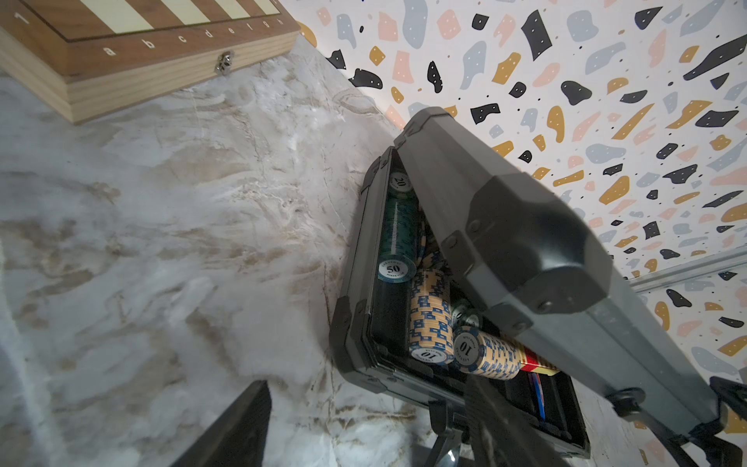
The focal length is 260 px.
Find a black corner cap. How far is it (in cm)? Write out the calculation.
Position in the image: (540, 250)
Edge pixels: (499, 278), (575, 214)
Size in pixels = sqrt((575 - 499)**2 + (278 - 214)**2) = 99 px
Actual size ~ 4.1 cm
Depth = focal length * actual size / size in pixels = 260 * 4.1 / 99 = 10.8 cm
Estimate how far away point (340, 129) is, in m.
0.32
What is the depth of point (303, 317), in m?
0.19
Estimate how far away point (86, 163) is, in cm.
14.4
